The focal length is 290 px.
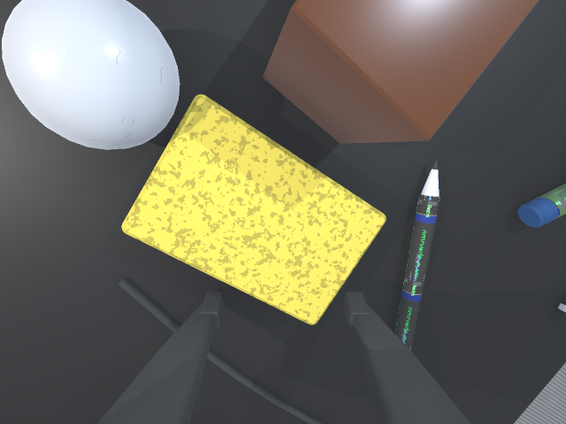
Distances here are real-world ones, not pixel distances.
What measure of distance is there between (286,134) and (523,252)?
0.622 feet

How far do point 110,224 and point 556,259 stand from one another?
301mm

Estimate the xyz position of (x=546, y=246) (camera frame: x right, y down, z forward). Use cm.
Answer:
(18.9, 2.4, 21.0)

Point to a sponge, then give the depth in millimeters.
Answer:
(252, 214), 140 millimeters

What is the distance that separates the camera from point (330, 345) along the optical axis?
198 millimetres

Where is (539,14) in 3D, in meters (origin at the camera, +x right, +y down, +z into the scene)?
(0.152, -0.117, 0.172)

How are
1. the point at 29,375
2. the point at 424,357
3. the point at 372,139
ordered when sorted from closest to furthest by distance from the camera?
the point at 372,139, the point at 29,375, the point at 424,357

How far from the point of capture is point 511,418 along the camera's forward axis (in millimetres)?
243

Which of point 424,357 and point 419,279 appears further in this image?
point 424,357

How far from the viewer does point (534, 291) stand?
21.7 centimetres

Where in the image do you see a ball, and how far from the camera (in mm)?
[91, 70], 93 mm

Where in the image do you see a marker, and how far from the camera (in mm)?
(418, 258), 182 mm

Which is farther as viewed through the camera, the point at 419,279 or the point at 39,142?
the point at 419,279

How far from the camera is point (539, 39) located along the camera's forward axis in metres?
0.176

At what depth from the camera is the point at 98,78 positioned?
9.5 cm

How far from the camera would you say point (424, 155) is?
0.180 meters

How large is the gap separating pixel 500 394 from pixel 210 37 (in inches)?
12.92

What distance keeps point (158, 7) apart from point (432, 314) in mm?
247

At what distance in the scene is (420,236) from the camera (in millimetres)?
180

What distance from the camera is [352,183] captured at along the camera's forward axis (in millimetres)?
176
